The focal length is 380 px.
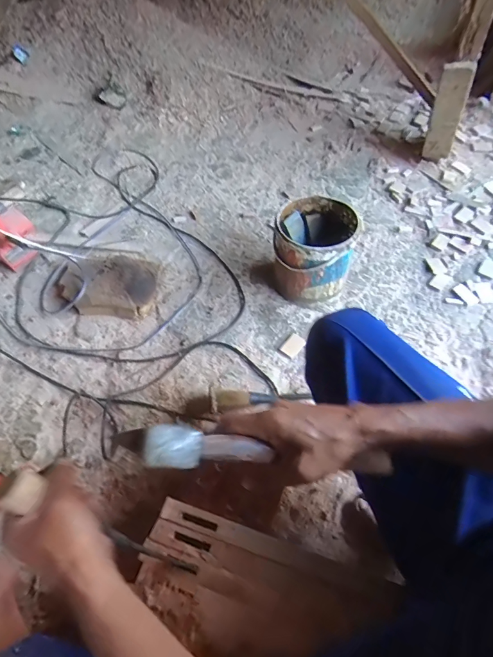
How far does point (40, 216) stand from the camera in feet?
3.596

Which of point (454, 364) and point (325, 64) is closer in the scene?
point (454, 364)

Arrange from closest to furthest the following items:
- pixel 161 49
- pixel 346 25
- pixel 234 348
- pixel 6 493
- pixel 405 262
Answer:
pixel 6 493 → pixel 234 348 → pixel 405 262 → pixel 161 49 → pixel 346 25

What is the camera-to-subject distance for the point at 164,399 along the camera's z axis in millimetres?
805

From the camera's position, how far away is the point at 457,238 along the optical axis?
1035 mm

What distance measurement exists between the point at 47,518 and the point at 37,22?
5.934 feet

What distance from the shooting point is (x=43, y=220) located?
43.06 inches

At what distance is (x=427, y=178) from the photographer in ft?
3.880

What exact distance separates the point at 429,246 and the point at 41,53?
1571 mm

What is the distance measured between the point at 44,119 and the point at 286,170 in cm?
93.0

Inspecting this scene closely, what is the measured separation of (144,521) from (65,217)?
2.810 feet

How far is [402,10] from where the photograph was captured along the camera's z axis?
1380mm

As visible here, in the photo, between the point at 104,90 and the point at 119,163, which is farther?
the point at 104,90

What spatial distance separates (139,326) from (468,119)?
1323 mm

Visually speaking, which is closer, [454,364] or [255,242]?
[454,364]

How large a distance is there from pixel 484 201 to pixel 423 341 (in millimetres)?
539

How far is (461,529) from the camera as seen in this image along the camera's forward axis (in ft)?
1.395

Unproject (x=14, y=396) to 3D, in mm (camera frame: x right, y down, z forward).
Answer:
(-490, 143, 805)

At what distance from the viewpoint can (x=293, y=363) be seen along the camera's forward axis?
83.9cm

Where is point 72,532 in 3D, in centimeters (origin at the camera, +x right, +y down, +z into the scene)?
(-15.9, 18.7, 34.9)

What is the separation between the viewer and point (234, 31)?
57.17 inches

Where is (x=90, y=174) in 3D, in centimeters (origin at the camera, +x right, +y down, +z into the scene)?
(-49.4, -48.8, 121.0)

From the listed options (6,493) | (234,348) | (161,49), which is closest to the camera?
(6,493)
